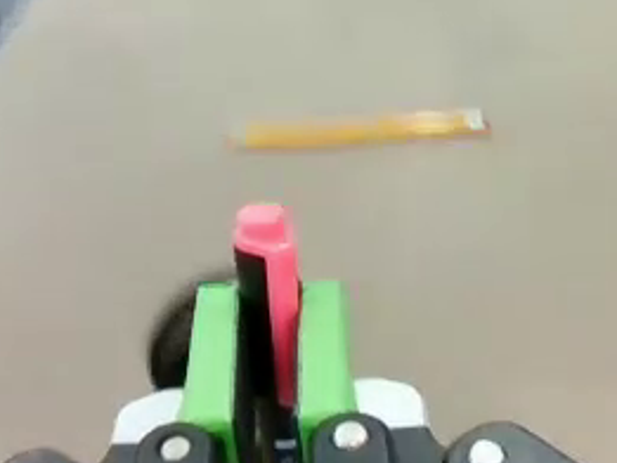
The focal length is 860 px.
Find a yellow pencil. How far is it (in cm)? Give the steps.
Position in the image: (466, 121)
Edges: (241, 139), (484, 121)
Span in pixels = √((484 - 241)² + (139 - 121)²) = 244 px
Physical span ≈ 17.1 cm
Depth = focal length × physical span / span in pixels = 860 × 17.1 / 244 = 60.3 cm
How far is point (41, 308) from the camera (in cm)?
49.6
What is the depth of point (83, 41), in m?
0.715
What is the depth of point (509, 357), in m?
0.442
